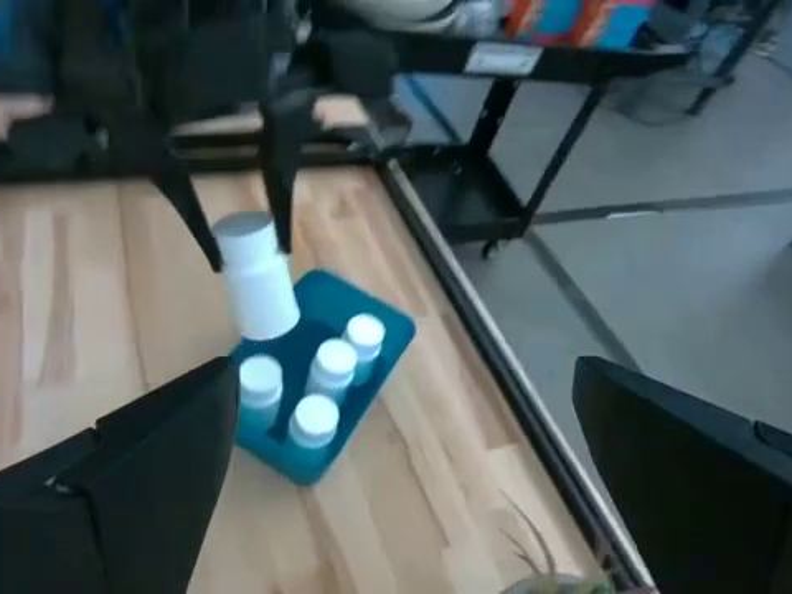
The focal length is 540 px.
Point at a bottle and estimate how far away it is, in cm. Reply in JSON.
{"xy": [264, 307], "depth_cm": 31.2}
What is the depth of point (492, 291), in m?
1.933
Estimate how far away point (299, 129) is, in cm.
28.2
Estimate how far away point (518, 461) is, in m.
0.533
